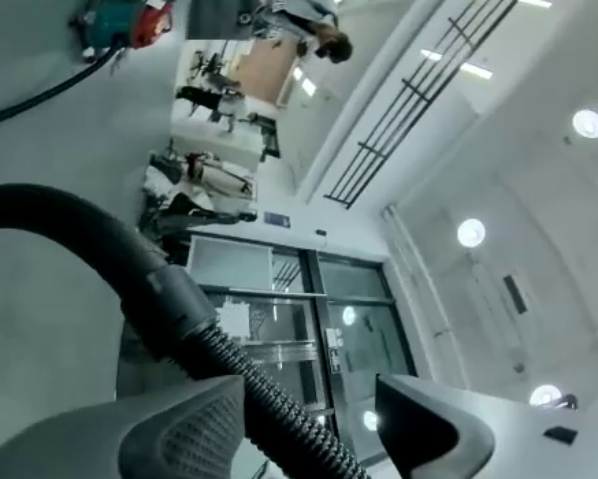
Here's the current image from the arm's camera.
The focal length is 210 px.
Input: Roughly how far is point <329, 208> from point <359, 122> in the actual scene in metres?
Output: 1.85 meters.
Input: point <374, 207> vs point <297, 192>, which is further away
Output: Point <374, 207>.
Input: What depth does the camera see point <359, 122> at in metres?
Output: 3.03 meters.
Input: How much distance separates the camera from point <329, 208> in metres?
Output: 4.43 meters.
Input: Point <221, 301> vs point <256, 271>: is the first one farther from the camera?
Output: Nope.
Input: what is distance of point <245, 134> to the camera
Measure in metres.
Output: 4.14 meters.
